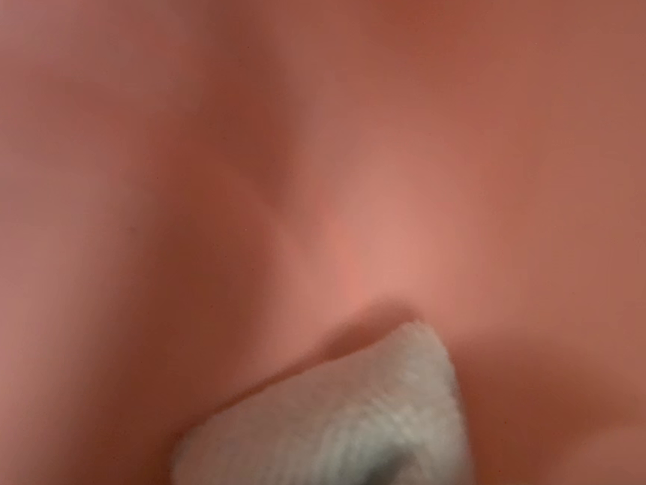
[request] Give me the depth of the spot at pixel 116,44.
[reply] About 67mm
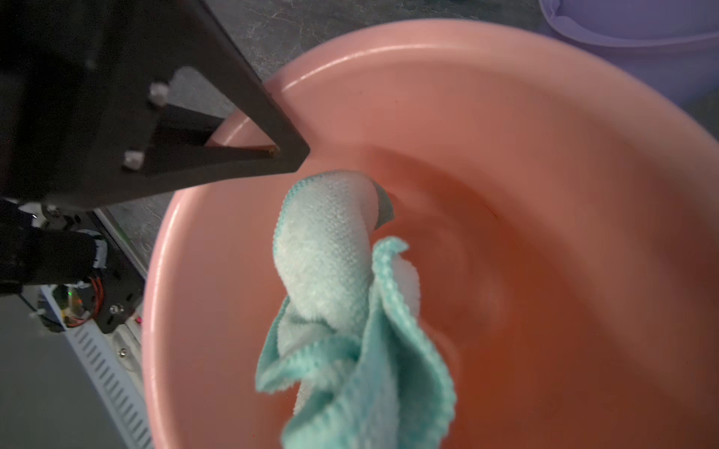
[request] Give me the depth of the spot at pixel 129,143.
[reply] About 63mm
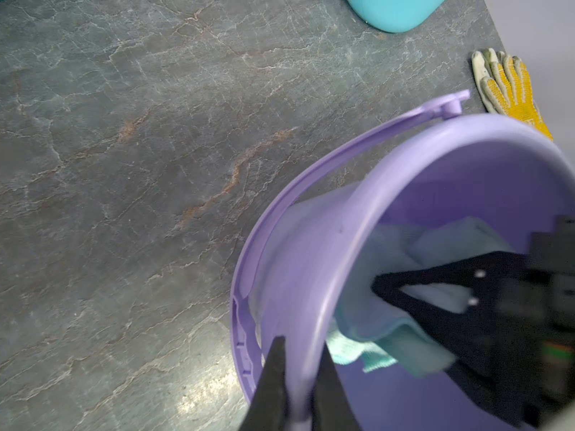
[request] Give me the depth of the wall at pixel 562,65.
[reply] About 434mm
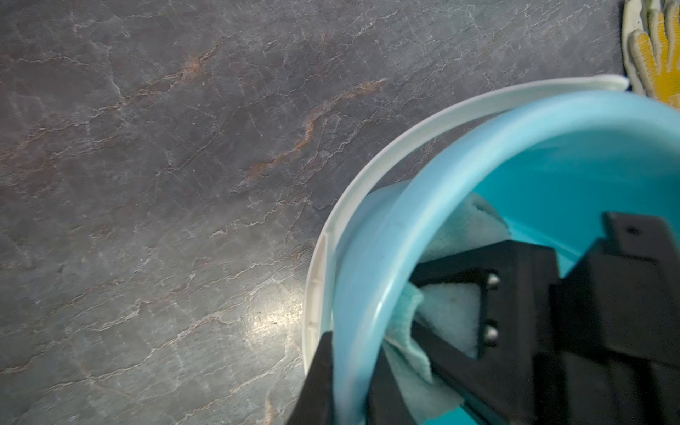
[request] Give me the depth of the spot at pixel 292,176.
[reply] About 237mm
